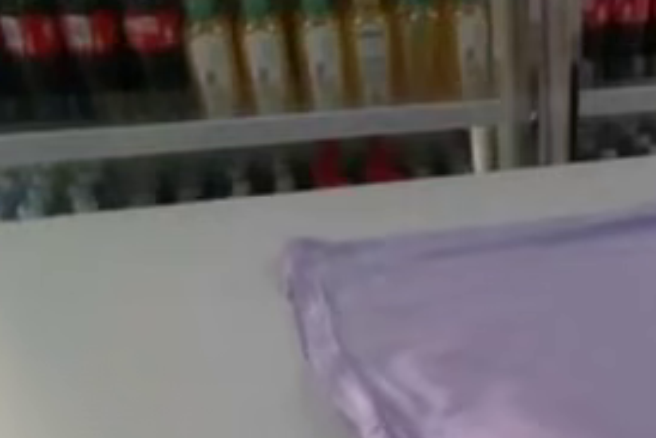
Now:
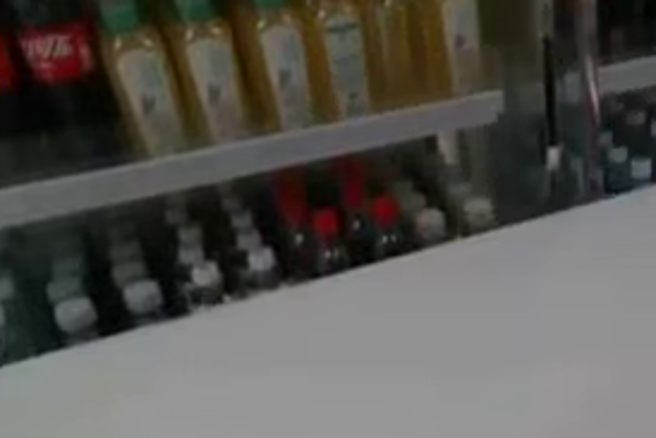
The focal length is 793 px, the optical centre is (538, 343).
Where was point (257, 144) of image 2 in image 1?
[297, 119]
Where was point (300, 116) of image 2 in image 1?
[331, 100]
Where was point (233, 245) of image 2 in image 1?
hidden
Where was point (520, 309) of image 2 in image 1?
[368, 227]
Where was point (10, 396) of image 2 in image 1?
[28, 232]
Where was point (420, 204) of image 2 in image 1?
hidden
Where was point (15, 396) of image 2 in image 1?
[31, 233]
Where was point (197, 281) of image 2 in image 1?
hidden
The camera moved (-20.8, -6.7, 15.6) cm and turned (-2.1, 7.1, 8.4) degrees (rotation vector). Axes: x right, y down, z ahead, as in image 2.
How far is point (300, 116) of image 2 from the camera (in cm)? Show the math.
Match in image 1: (331, 100)
Lens distortion: small
Without the rotation = (331, 100) rotated by (2.1, -7.1, -8.4) degrees = (181, 99)
Shift in x = 181 - 300 = -119 px
Pixels from centre = 181 - 538 = -357 px
Depth = (focal length * move right - pixels from centre * move ahead) / shift = (793 * (-20.8) - (-357) * 15.6) / (-119) = (-16494.4 - (-5569.2)) / (-119) = -10925.2 / (-119) = 91.8 cm
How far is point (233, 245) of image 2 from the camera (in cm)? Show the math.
Match in image 1: hidden, so can't triangulate
Estimated depth ≈ 104.2 cm
